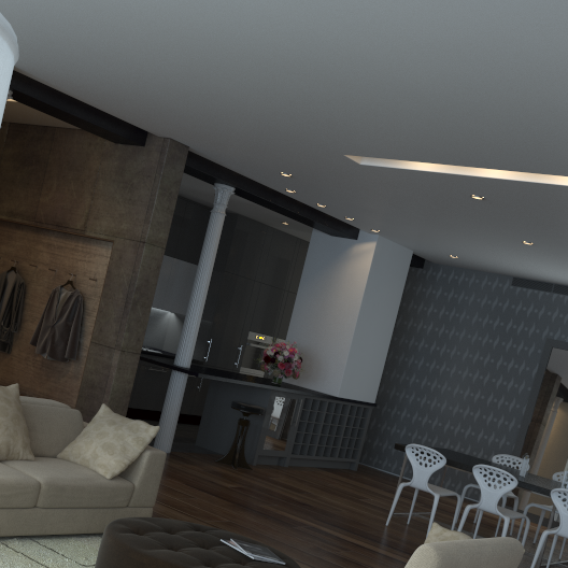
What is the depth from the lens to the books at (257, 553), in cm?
498.6
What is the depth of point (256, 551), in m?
4.962
